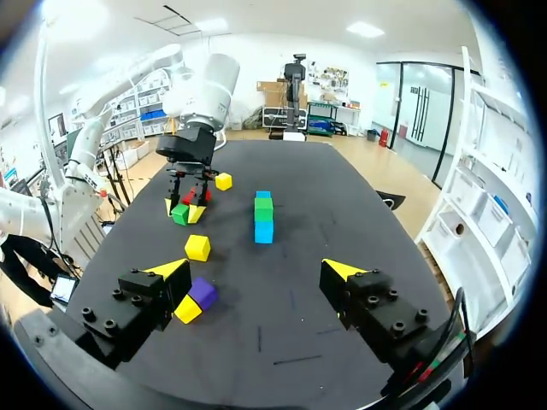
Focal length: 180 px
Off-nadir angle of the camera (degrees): 54°
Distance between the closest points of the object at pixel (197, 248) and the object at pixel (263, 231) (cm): 8 cm
